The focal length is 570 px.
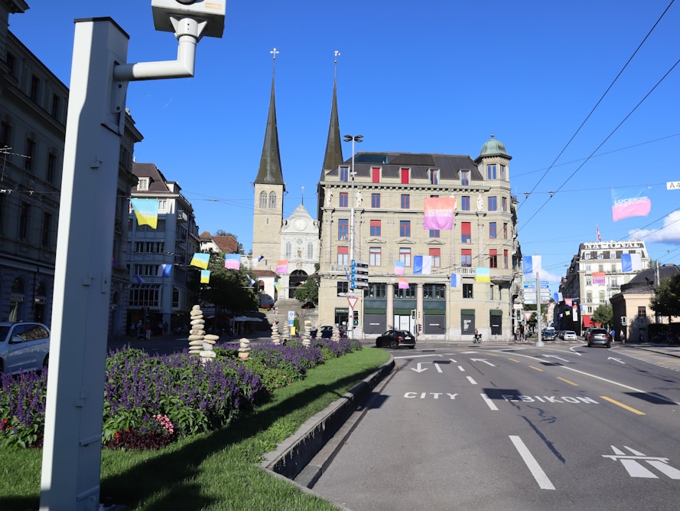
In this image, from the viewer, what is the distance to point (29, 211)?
3259 centimetres

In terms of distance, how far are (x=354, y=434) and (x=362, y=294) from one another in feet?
164

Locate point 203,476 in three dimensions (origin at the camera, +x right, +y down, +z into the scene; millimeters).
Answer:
(-1251, 2024, 5231)

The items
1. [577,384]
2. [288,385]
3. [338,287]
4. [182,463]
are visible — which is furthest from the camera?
[338,287]

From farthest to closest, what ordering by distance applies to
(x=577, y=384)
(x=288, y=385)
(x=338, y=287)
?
(x=338, y=287) → (x=577, y=384) → (x=288, y=385)

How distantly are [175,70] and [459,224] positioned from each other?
59.3 m

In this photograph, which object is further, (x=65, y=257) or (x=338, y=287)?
(x=338, y=287)

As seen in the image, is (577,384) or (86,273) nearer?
(86,273)

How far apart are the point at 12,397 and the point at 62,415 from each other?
3169mm

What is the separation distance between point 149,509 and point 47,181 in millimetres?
34800

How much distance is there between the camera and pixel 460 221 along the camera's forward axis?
6189 cm

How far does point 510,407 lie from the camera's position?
39.9ft

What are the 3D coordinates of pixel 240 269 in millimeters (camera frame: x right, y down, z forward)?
(-12970, 1798, 74582)

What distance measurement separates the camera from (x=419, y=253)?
201 ft

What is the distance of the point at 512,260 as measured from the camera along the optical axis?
66.6 m

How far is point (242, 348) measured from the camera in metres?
13.4

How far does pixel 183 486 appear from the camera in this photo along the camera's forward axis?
4.94 meters

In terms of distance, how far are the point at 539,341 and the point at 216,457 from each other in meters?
52.6

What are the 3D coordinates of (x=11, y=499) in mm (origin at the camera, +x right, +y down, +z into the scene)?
(-2519, 1869, 4425)

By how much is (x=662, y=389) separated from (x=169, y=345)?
1154 inches

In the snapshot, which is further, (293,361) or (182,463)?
(293,361)

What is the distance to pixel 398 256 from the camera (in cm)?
6165

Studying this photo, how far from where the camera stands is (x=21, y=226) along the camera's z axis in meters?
32.3
